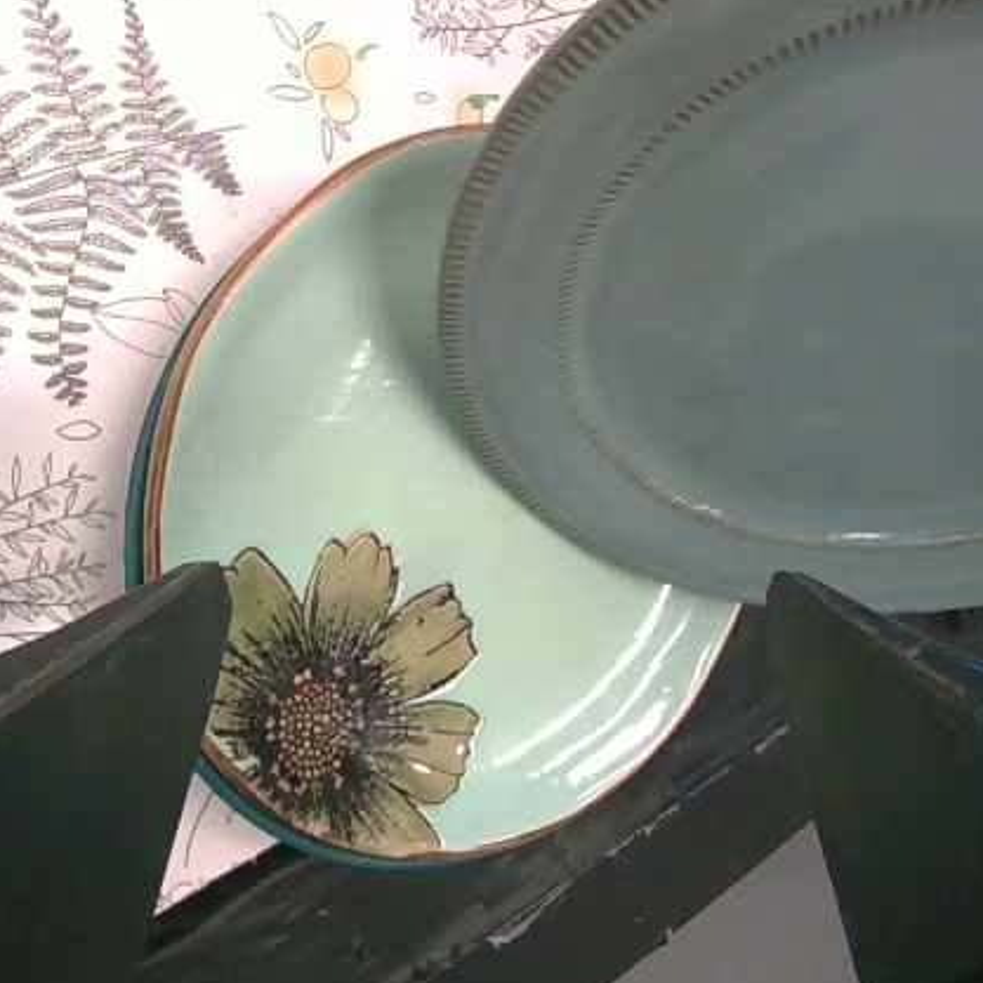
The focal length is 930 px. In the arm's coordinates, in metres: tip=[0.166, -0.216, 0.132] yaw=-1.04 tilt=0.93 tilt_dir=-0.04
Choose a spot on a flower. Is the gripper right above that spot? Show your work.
Flower: pixel (319, 717)
Going straight down, the gripper lands at: (276, 512)
Gap right in the image ≈ 0.012 m
Gap up in the image ≈ -0.056 m
Image right, in the arm's axes = (cos(yaw), sin(yaw)) = (cos(-1.04), sin(-1.04)) = (0.506, -0.862)
Image up, in the arm's axes = (-sin(yaw), cos(yaw)) = (0.862, 0.506)
Move = gap right × image right + gap up × image up = 0.012 × (0.506, -0.862) + (-0.056) × (0.862, 0.506) = (-0.042, -0.039) m
Goal = tip + move = (0.166, -0.216) + (-0.042, -0.039) = (0.124, -0.255) m
Distance to move = √((-0.042)² + (-0.039)²) = 0.057 m
Lined up (within 0.02 m)? 0.057 ≥ 0.02, so no
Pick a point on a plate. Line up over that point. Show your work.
Plate: pixel (444, 677)
Going straight down, the gripper lands at: (276, 512)
Gap right in the image ≈ 0.051 m
Gap up in the image ≈ -0.053 m
Image right, in the arm's axes = (cos(yaw), sin(yaw)) = (cos(-1.04), sin(-1.04)) = (0.506, -0.862)
Image up, in the arm's axes = (-sin(yaw), cos(yaw)) = (0.862, 0.506)
Move = gap right × image right + gap up × image up = 0.051 × (0.506, -0.862) + (-0.053) × (0.862, 0.506) = (-0.020, -0.071) m
Goal = tip + move = (0.166, -0.216) + (-0.020, -0.071) = (0.146, -0.287) m
Distance to move = √((-0.020)² + (-0.071)²) = 0.074 m
Lined up before the move (within 0.02 m)? 0.074 ≥ 0.02, so no
